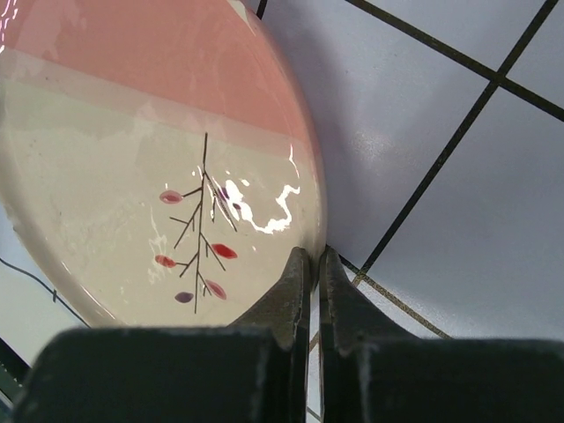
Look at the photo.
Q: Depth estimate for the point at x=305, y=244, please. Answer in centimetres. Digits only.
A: 15.2
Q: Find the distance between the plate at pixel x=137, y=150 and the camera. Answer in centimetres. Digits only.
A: 18.5
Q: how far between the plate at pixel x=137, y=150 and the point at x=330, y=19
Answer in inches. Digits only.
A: 4.3
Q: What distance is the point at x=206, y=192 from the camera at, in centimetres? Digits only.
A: 17.1
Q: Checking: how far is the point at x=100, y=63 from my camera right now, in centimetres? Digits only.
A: 18.0
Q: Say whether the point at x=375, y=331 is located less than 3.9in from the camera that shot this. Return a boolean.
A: True
